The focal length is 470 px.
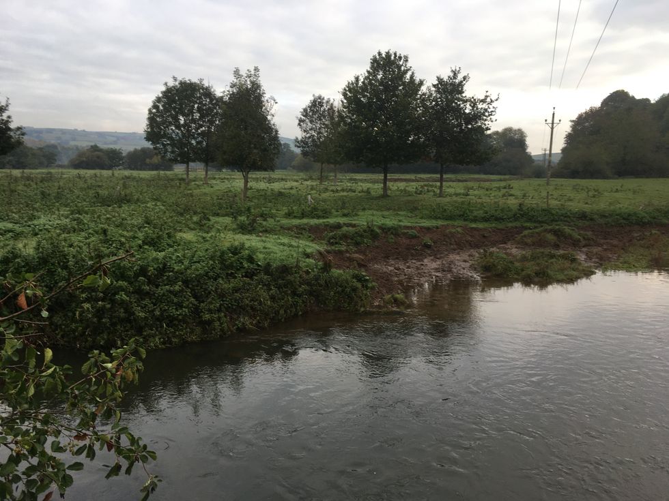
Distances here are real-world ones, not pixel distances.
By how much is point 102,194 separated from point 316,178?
38683 mm

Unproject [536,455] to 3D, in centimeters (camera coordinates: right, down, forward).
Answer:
(301, 306, 696)

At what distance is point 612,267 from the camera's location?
2066 centimetres

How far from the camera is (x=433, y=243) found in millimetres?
22016

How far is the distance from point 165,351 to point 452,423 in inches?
264

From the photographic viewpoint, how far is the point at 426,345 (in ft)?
37.7

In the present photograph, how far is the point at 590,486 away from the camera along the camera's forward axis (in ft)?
20.8

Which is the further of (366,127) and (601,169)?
(601,169)

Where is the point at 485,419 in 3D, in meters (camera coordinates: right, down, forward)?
(2.56, 2.86, 7.91)

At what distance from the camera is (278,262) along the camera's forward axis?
14609 mm

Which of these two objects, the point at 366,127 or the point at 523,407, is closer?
the point at 523,407

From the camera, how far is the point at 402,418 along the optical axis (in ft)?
26.5

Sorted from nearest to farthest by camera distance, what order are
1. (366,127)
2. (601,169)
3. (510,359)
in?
(510,359) < (366,127) < (601,169)

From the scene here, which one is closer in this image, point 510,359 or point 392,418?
point 392,418

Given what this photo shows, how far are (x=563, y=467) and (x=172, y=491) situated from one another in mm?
5471

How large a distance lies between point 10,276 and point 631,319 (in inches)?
586

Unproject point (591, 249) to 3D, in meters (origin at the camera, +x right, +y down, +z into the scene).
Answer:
(12.89, -0.07, 23.47)

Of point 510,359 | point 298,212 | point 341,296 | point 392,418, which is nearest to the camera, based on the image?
point 392,418

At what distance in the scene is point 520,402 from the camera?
852cm

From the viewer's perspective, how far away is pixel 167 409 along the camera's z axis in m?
8.30

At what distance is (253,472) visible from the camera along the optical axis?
261 inches

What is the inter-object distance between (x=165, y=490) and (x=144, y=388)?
321 centimetres

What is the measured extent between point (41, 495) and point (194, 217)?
568 inches
